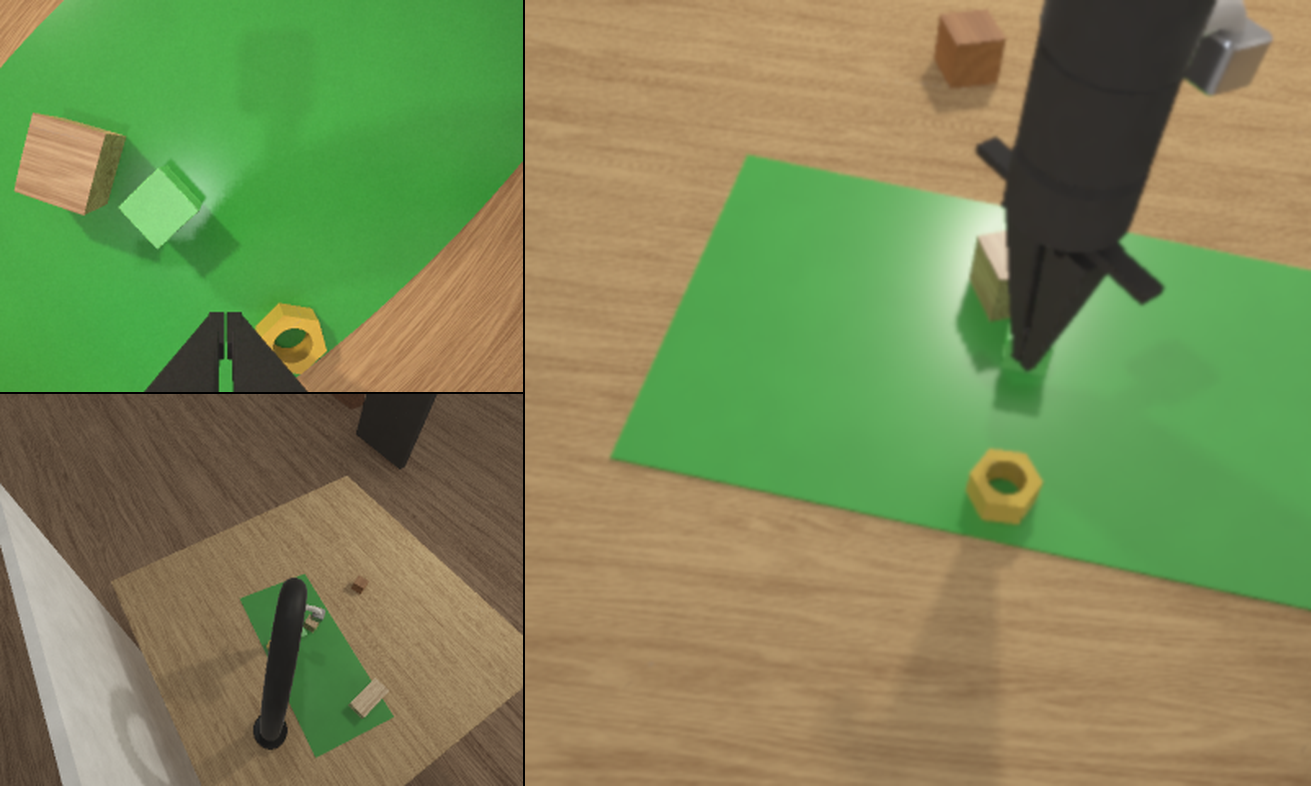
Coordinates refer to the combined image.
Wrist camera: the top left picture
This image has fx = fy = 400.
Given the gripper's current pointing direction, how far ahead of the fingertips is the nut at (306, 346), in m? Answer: Something like 0.044 m.
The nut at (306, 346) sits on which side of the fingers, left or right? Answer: I'm going with right.
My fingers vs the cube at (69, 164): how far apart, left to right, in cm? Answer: I'd say 6.6 cm left.
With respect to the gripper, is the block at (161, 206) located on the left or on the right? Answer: Left for the block at (161, 206).
